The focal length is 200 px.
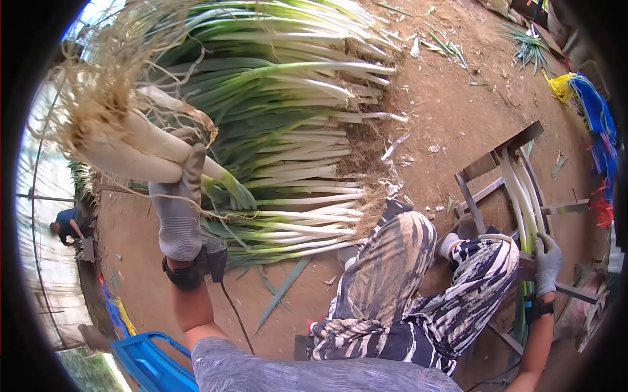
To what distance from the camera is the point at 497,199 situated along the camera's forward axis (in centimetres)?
58.7

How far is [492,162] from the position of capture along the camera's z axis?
0.327m

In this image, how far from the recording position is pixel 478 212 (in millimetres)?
450

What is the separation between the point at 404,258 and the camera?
0.302 meters

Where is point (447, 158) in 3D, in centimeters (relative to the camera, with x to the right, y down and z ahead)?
(48.1, -17.0, 65.9)

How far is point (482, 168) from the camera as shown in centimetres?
37.4

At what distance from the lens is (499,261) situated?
0.248 m

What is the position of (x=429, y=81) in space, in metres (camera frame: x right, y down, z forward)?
(0.471, -0.538, 0.687)

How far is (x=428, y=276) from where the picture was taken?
2.098 ft

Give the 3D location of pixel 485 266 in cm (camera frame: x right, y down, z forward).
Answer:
(30.3, 11.9, 27.3)

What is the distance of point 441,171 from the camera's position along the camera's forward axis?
26.10 inches

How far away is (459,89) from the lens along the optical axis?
2.139 ft
